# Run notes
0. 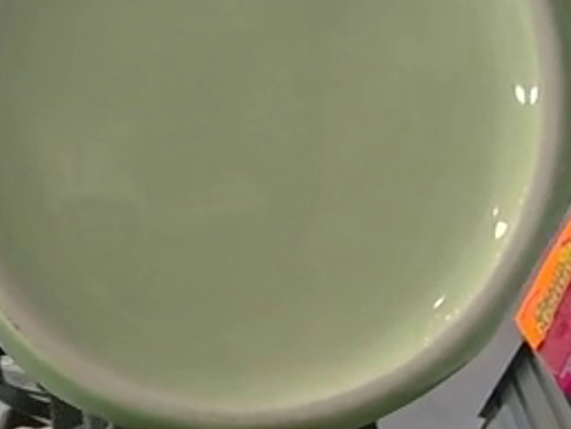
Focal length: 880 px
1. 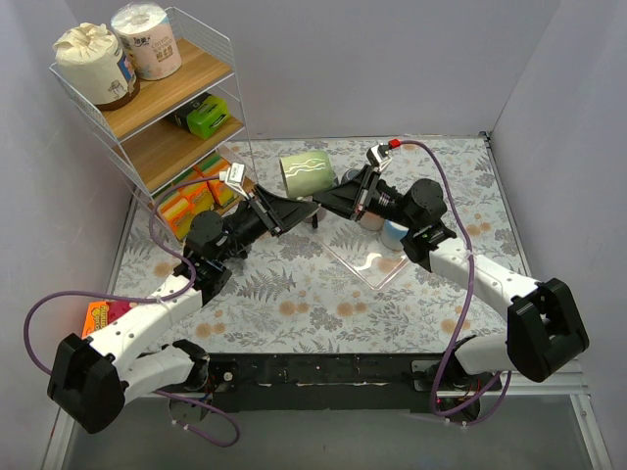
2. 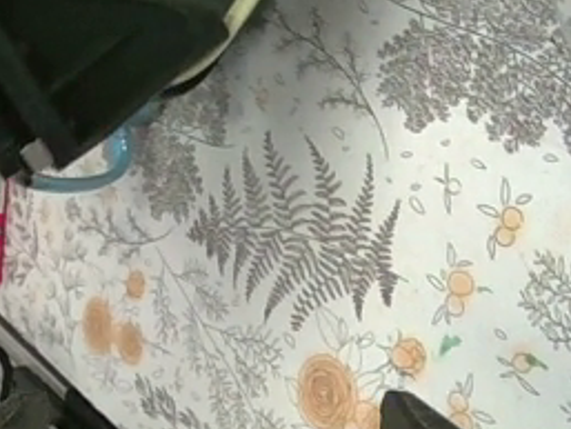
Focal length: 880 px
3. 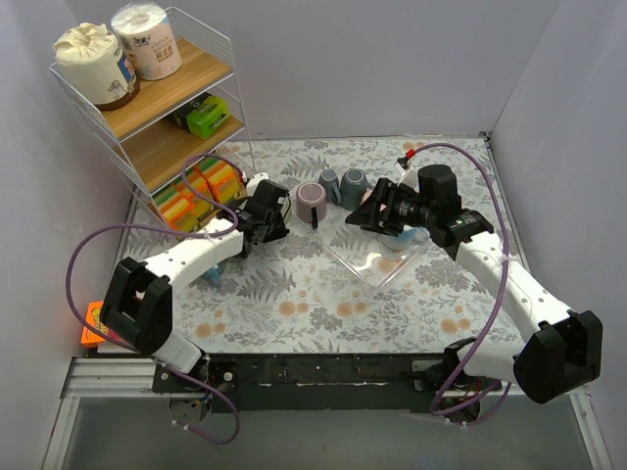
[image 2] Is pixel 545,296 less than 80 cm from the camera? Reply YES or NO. YES.
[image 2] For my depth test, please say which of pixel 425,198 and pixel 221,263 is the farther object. Pixel 221,263 is more distant.
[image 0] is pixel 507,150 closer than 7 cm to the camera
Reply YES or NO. NO.
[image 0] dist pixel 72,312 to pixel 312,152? About 3.3 cm, straight-line.
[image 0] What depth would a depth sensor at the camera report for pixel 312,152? About 9.9 cm from the camera.
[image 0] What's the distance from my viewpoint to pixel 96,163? Estimated at 9.7 cm.
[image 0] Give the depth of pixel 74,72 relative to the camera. I'd say 9.5 cm.
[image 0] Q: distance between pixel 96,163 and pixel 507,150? 4.6 cm
